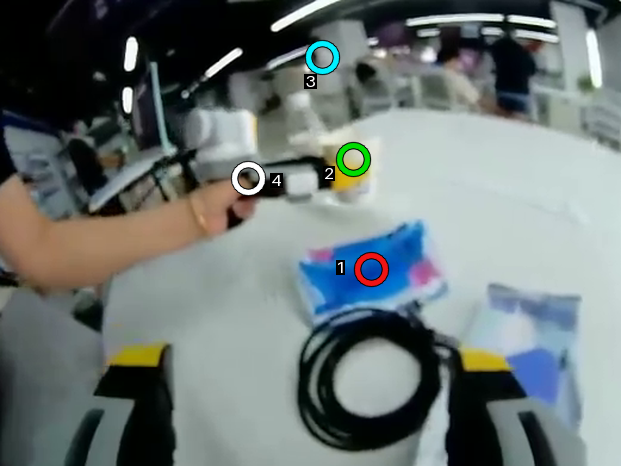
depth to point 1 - 229mm
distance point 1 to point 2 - 127mm
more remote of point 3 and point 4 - Point 3
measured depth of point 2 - 275mm
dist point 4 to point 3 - 3304mm
